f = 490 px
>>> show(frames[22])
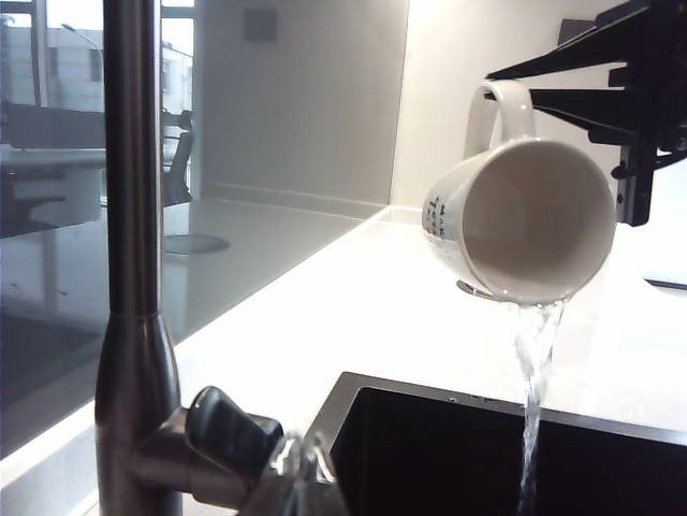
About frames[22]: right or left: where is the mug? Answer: right
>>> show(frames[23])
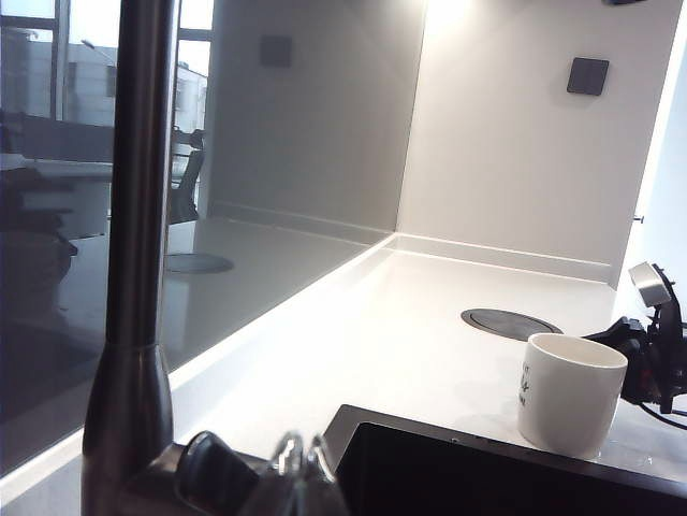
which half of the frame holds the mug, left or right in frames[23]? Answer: right
